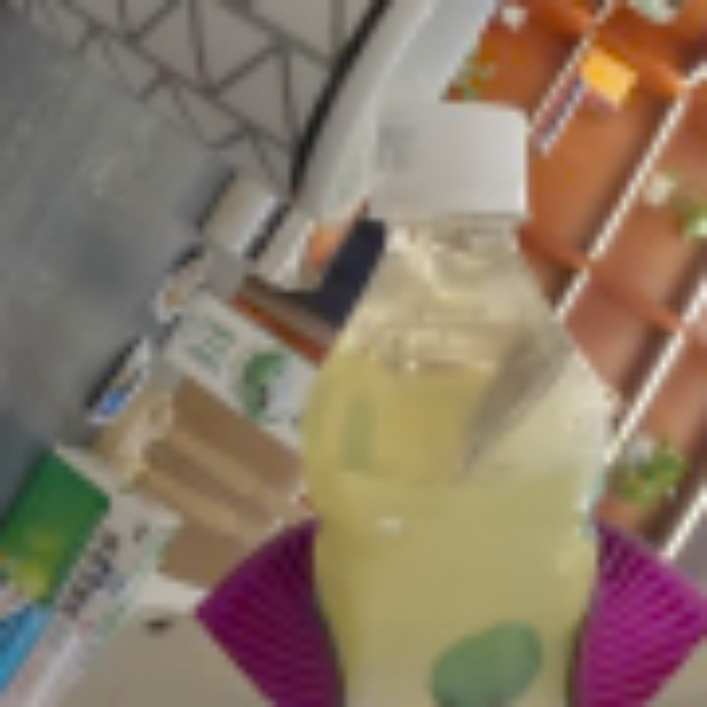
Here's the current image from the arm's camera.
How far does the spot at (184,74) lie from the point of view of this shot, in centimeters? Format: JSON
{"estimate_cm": 10.8}
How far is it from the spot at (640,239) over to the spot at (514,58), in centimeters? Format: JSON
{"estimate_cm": 88.1}
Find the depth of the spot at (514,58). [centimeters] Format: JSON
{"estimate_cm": 249.2}
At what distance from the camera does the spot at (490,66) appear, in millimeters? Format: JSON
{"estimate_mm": 2424}
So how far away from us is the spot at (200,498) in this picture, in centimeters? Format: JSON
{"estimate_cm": 45.3}
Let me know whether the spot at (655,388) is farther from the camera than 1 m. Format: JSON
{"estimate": true}
